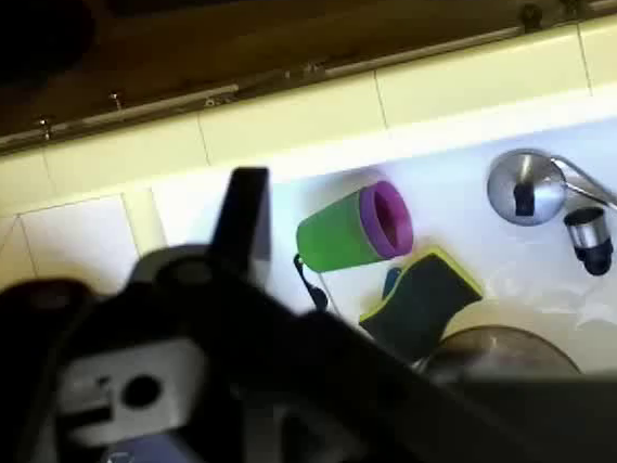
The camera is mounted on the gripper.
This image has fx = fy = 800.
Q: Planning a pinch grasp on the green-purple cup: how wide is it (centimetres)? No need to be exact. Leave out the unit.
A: 7
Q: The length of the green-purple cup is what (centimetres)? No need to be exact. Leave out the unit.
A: 12
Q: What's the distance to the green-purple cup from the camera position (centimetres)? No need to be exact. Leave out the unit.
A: 75
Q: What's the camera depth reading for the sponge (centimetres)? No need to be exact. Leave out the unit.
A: 81
